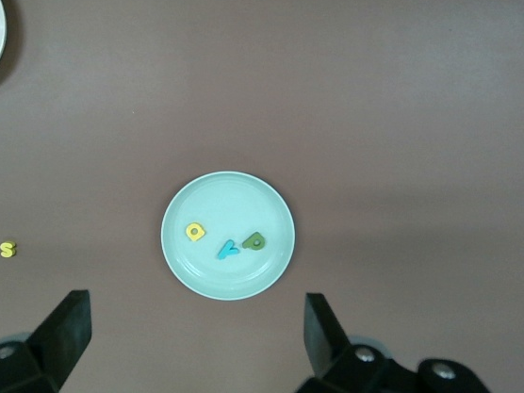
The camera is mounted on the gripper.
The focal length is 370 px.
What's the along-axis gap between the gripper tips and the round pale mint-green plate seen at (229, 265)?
38.7 centimetres.
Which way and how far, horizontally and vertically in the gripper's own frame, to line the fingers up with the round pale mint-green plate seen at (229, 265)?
2.2 centimetres to the right / 13.6 centimetres down.
